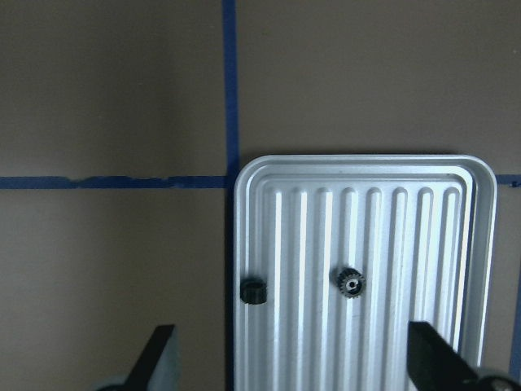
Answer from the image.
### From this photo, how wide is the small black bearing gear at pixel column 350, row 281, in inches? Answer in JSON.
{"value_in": 0.9}

